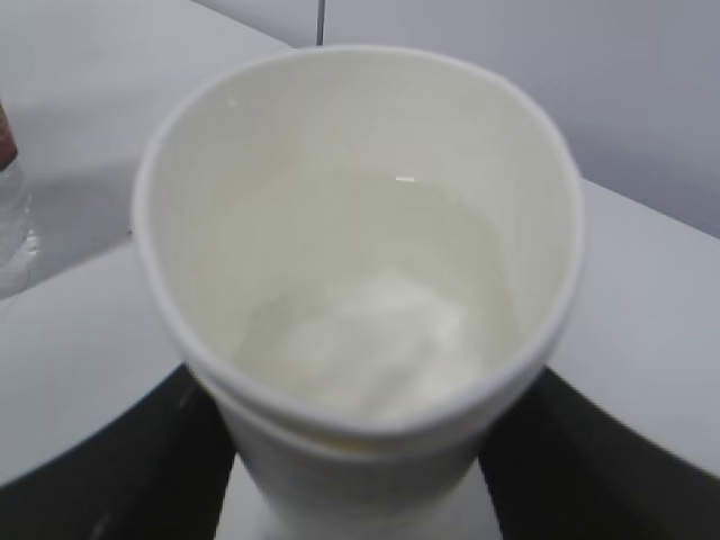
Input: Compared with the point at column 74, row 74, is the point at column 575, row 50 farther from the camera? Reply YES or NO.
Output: NO
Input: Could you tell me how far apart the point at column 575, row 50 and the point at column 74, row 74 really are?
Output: About 316 mm
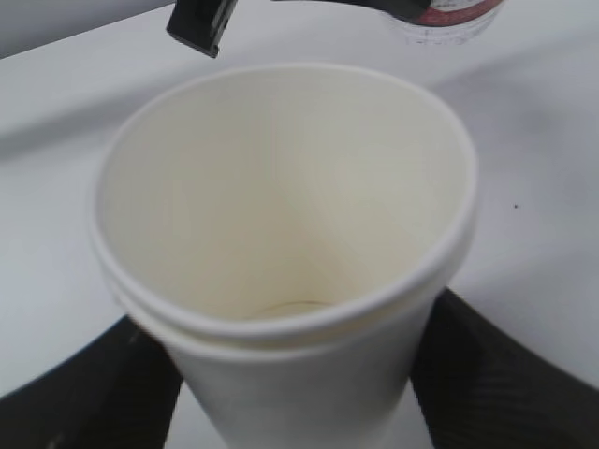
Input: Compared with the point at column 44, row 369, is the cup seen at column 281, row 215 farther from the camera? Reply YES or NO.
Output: NO
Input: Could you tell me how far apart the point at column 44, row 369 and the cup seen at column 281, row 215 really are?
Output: About 174 mm
